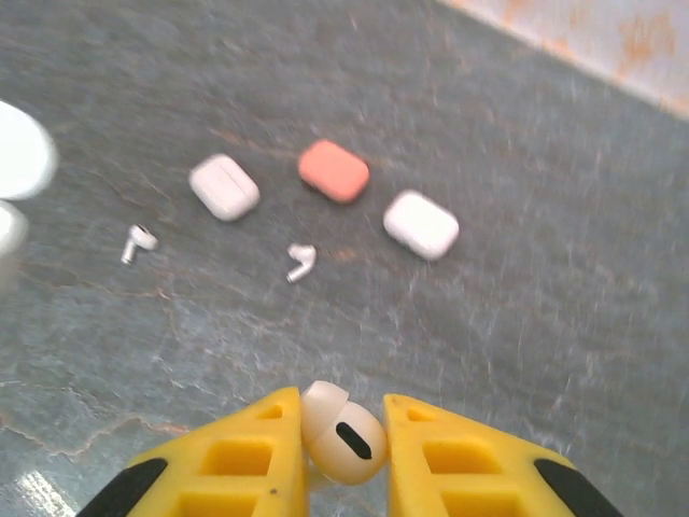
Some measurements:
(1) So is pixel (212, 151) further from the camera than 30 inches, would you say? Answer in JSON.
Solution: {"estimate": false}
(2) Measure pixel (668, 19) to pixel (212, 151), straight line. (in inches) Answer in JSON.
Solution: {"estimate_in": 18.1}
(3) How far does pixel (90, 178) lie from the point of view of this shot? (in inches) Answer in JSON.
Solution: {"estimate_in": 15.0}
